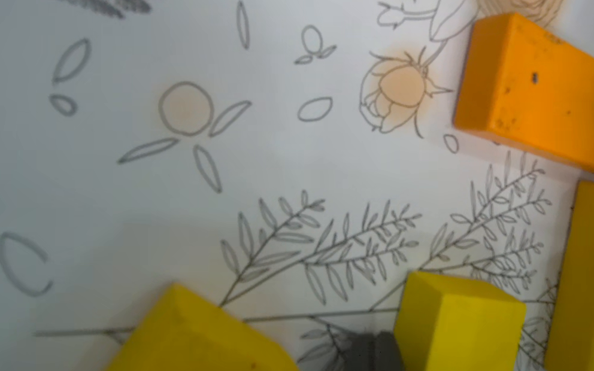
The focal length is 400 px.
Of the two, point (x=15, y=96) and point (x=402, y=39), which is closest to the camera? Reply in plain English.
It looks like point (x=15, y=96) is nearer.
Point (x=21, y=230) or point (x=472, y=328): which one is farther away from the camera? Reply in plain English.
I think point (x=472, y=328).
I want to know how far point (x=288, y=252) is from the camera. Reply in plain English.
The depth is 9.1 centimeters.
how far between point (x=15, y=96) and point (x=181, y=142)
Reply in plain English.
It comes to 2.5 centimeters.
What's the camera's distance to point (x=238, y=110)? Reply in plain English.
The depth is 8.2 centimeters.
